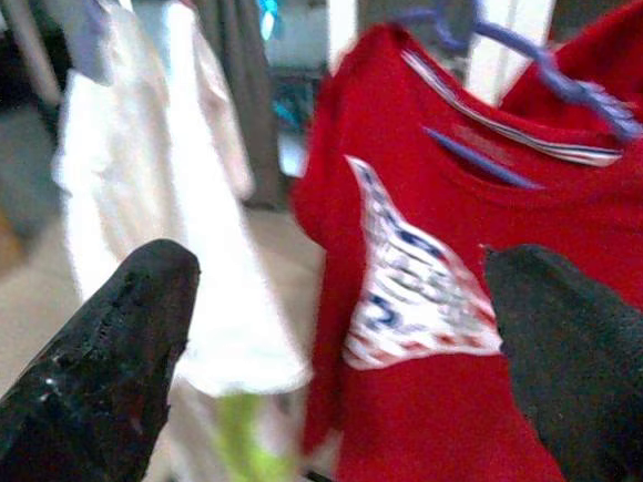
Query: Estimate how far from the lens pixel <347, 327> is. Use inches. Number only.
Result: 20.2
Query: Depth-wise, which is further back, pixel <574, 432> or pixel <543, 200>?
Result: pixel <543, 200>
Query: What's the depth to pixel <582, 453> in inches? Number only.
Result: 2.9
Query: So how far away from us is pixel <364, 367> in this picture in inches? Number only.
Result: 19.7
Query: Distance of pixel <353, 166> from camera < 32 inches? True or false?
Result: true
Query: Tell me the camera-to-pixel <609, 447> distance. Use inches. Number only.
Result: 2.7
